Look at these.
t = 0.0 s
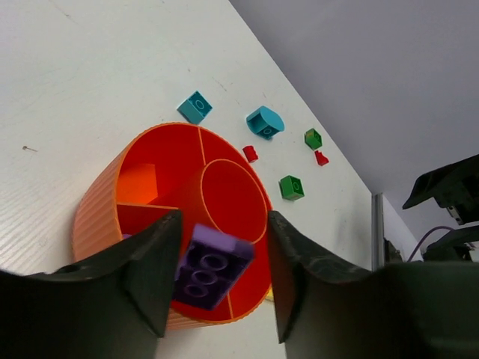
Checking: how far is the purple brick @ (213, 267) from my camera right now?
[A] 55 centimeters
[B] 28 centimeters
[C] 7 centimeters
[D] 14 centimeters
[D]
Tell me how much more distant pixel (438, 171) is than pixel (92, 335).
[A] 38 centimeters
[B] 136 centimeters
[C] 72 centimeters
[A]
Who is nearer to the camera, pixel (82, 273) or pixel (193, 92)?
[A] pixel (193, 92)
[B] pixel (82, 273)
[B]
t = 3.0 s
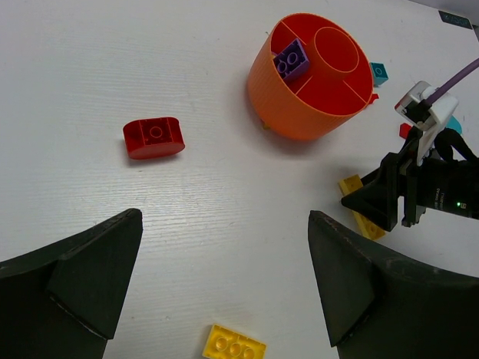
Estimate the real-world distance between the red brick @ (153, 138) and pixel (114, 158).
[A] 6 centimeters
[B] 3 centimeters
[A]
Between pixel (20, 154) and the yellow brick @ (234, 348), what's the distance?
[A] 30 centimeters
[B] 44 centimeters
[A]
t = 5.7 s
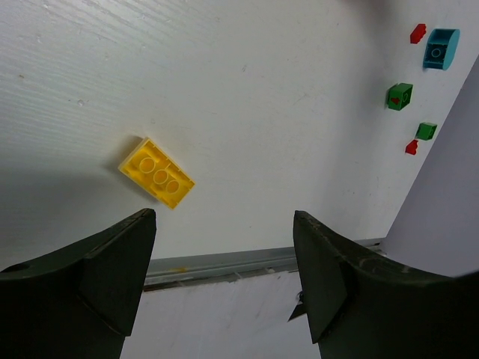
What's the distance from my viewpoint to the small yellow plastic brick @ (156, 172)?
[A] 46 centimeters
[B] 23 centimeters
[B]
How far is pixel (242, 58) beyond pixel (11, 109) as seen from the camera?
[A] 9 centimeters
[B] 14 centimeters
[A]
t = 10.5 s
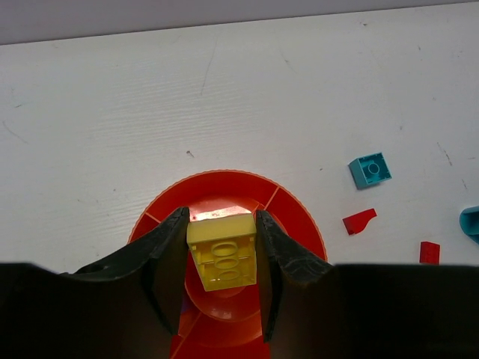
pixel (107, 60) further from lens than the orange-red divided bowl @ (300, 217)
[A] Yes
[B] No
[A]
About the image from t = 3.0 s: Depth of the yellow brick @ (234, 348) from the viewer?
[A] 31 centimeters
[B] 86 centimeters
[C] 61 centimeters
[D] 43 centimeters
[A]
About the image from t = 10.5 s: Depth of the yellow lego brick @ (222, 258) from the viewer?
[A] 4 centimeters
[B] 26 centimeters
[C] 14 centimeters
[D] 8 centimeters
[C]
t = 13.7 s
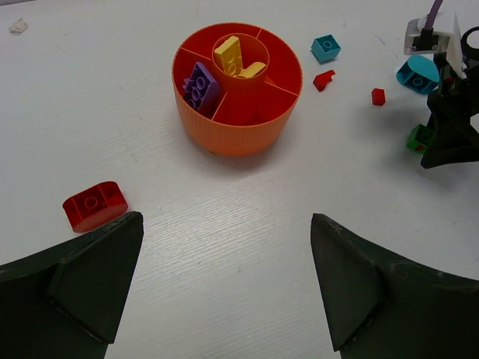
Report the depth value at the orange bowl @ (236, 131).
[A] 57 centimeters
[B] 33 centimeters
[B]
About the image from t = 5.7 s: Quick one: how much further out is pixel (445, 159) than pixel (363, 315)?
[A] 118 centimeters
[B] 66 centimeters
[B]
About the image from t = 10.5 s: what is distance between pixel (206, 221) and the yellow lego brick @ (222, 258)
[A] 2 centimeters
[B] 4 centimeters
[A]
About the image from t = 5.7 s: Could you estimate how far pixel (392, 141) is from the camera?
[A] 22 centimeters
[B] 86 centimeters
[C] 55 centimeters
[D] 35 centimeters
[C]
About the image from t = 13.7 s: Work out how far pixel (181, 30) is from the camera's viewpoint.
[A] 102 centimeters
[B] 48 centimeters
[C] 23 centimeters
[B]
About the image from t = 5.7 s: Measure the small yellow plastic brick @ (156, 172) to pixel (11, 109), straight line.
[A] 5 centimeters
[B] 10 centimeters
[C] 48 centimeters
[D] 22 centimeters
[B]
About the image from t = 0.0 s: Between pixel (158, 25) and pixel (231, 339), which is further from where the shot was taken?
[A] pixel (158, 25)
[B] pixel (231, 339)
[A]
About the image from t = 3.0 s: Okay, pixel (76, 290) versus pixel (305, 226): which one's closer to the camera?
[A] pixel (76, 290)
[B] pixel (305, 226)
[A]
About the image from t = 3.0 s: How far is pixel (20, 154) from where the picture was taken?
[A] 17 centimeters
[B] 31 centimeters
[B]
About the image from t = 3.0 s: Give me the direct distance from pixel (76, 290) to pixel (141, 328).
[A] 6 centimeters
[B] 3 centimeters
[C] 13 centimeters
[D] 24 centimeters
[D]
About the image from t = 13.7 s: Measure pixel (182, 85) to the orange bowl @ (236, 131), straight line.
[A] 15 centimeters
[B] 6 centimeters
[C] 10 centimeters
[C]
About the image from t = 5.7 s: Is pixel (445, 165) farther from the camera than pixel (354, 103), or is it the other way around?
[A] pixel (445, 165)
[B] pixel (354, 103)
[A]
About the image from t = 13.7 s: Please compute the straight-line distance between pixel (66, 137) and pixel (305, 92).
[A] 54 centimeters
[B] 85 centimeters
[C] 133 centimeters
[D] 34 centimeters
[D]
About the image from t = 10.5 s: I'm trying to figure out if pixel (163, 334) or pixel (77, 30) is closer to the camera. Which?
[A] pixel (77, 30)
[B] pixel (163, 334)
[B]
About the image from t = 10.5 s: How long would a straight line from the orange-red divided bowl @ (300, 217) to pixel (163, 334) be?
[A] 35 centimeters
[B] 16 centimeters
[B]
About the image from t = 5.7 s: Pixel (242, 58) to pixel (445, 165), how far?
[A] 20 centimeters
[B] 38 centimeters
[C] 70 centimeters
[C]
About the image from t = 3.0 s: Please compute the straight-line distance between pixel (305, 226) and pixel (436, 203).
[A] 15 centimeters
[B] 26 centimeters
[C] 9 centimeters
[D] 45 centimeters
[A]
